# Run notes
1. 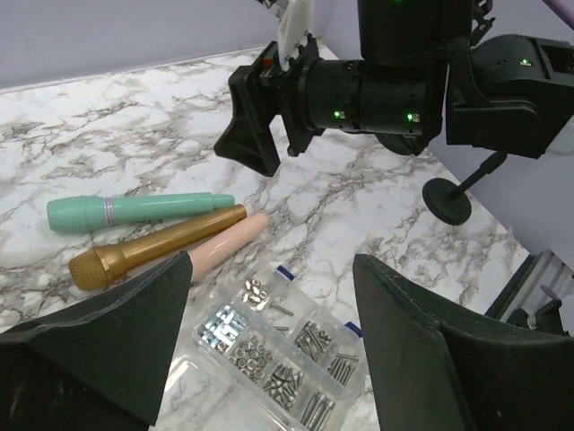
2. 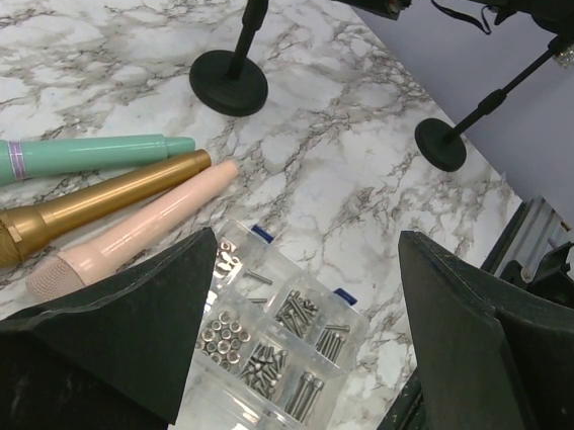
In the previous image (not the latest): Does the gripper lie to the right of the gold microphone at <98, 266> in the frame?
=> yes
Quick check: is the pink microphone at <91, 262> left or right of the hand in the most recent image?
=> left
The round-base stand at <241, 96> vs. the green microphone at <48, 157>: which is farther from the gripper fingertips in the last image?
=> the round-base stand
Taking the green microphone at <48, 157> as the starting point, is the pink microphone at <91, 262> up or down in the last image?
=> down
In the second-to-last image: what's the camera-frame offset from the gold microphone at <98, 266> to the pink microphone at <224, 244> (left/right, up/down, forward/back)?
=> right 0.126 meters, then up 0.019 meters, then forward 0.085 meters
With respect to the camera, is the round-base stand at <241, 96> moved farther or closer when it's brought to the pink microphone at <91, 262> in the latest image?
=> closer
